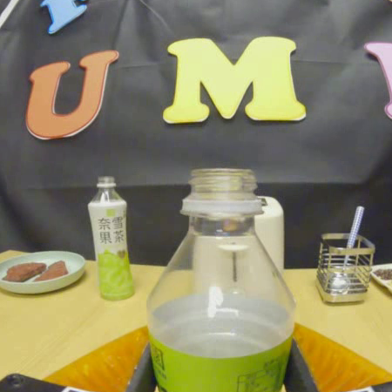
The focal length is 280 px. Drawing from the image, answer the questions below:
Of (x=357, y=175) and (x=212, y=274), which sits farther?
(x=357, y=175)

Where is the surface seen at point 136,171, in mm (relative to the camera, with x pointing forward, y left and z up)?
(681, 147, 71)

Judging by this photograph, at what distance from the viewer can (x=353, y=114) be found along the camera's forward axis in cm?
58.5

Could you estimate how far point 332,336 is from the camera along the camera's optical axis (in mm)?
271

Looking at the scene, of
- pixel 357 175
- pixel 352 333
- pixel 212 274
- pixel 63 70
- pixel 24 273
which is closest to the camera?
pixel 212 274

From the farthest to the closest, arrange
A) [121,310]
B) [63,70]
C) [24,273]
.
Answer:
1. [63,70]
2. [24,273]
3. [121,310]

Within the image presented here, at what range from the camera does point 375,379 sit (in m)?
0.066

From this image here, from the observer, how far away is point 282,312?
98 mm

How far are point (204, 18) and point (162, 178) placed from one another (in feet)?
1.857

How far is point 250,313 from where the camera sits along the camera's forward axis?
0.309 ft

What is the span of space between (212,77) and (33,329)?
0.719 meters

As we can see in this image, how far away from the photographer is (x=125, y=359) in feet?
0.332

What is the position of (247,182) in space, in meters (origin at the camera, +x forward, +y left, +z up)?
(0.114, -0.021, 0.006)

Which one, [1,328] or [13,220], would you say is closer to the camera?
[1,328]

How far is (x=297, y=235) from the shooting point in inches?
24.15

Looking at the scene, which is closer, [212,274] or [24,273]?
[212,274]

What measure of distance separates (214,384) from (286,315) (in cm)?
4.4

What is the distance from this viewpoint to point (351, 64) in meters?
0.586

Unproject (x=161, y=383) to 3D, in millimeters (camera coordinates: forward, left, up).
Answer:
(97, 18, -94)

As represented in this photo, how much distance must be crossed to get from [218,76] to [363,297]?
0.652 metres

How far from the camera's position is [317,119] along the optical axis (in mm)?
609

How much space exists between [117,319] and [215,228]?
0.321m

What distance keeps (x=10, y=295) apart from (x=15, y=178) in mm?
487
